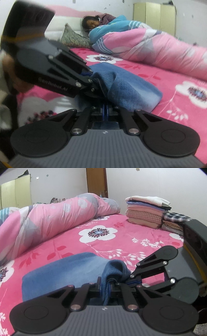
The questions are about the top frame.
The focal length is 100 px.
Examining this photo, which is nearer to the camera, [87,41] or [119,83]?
[119,83]

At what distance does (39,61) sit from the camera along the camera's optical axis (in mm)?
92

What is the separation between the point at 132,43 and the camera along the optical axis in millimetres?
591

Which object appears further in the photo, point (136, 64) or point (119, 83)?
point (136, 64)

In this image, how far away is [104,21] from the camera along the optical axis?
1.051 meters

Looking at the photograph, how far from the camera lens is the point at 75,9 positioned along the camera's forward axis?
3.305 ft

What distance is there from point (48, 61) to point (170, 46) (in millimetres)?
631

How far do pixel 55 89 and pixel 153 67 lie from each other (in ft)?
1.969

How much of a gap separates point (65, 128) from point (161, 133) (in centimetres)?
6.7

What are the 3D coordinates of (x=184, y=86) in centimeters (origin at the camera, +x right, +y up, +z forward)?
(37.0, -2.8, 34.2)

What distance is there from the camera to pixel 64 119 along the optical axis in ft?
0.233

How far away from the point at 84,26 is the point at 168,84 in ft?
3.814

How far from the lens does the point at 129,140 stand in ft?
0.152

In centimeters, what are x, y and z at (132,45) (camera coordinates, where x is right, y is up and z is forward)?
(17.8, 23.4, 59.8)

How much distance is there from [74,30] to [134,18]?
5.392 feet

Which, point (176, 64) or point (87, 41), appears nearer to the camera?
point (176, 64)

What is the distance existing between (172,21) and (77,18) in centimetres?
185.3

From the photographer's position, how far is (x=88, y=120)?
7.6cm

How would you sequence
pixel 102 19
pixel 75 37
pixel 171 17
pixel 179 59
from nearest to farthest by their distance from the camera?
1. pixel 179 59
2. pixel 75 37
3. pixel 102 19
4. pixel 171 17

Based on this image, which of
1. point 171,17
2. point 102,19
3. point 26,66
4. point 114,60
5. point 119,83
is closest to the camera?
point 26,66

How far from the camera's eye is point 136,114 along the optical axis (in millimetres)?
84

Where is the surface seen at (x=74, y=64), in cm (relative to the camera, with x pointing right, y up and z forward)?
(-5.5, 2.9, 16.1)

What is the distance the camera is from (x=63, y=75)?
102mm
